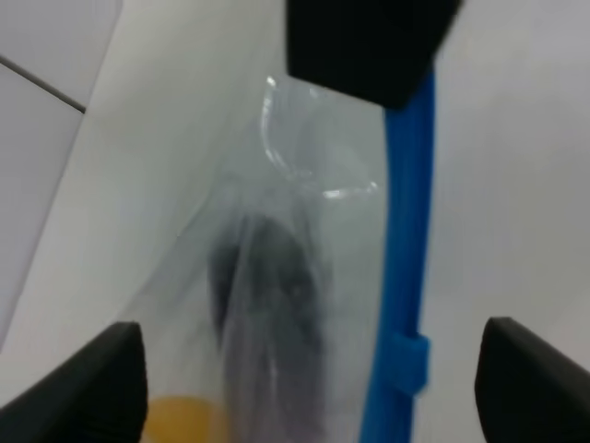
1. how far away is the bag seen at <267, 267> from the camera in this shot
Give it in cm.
About 24.3 cm.
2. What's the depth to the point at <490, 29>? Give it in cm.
Approximately 21.6 cm.
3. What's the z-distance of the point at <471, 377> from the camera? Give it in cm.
The point at <471, 377> sits about 18.9 cm away.
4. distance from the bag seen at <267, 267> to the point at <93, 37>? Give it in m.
Close to 0.233 m.
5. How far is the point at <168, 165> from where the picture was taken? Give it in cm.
About 30.2 cm.
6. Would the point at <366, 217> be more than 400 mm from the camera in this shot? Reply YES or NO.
NO.
